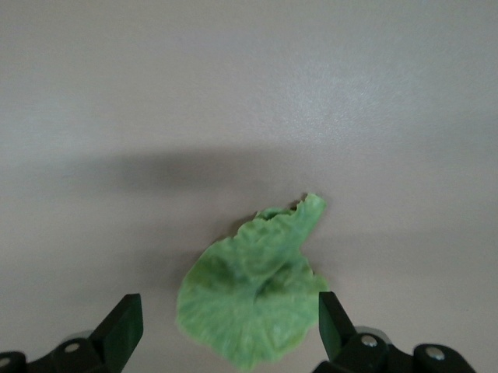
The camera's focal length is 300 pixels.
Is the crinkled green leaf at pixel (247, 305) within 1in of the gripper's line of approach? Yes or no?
no
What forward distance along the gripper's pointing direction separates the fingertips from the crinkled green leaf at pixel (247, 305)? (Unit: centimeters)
About 6.9cm.
